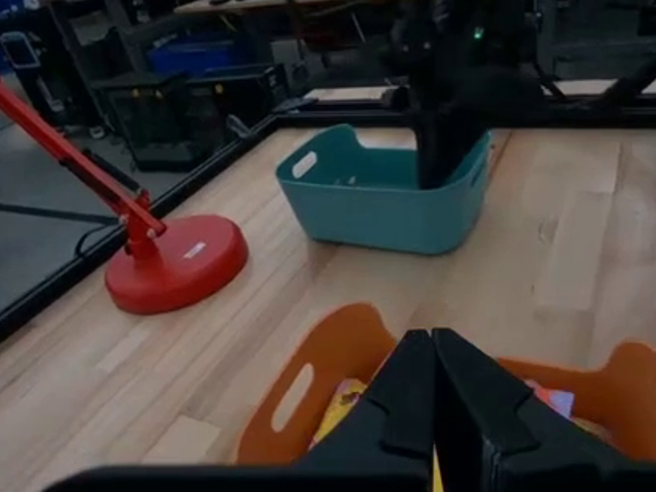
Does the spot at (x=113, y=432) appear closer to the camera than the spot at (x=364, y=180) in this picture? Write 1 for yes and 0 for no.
1
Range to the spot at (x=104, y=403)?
42.6 cm
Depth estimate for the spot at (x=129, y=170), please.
331.0 cm
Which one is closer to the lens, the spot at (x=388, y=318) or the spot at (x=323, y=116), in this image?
the spot at (x=388, y=318)
